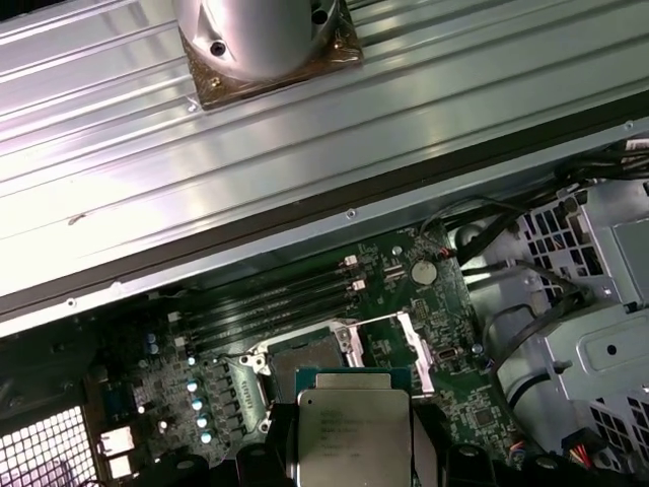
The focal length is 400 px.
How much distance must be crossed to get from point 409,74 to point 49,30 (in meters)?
0.36

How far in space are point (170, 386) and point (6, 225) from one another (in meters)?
0.22

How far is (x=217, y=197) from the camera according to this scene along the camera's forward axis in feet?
1.20

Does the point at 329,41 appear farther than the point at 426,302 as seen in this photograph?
Yes

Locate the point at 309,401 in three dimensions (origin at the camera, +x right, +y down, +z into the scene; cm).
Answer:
(-0.5, 5.6, 14.7)

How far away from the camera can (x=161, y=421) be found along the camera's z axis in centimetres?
32.1

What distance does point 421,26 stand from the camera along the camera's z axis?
37.7cm

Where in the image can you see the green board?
(446,407)

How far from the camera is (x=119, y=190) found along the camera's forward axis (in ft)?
1.22

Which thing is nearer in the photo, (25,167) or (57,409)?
(57,409)

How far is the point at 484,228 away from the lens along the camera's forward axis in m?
0.35

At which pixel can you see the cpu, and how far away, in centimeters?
(355, 437), 14.3 centimeters

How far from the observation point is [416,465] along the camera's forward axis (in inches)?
5.40

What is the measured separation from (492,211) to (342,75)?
185mm

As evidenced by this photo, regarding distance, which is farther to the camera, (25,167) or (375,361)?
(25,167)

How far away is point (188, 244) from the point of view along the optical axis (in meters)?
0.19

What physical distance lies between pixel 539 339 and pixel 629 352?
51mm

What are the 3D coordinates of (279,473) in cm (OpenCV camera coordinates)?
(-1.1, 5.4, 9.5)

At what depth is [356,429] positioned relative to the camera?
144mm
